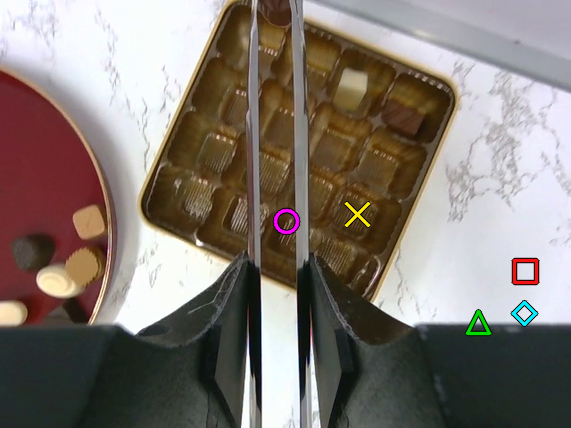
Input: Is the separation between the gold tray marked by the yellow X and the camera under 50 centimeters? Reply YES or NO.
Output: YES
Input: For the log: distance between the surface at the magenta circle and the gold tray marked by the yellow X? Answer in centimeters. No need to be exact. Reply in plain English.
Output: The distance of the surface at the magenta circle from the gold tray marked by the yellow X is about 6 centimeters.
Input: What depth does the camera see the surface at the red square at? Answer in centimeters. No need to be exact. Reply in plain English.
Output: The surface at the red square is at a depth of 30 centimeters.
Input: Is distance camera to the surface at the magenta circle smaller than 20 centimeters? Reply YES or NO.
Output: NO
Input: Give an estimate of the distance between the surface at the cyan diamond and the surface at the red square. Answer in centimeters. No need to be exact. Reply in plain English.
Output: From the surface at the cyan diamond to the surface at the red square it is 4 centimeters.
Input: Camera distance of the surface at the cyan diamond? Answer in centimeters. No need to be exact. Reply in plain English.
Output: The range from the camera to the surface at the cyan diamond is 30 centimeters.
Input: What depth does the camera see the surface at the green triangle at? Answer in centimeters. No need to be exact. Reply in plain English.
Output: The estimated depth of the surface at the green triangle from the camera is 30 centimeters.
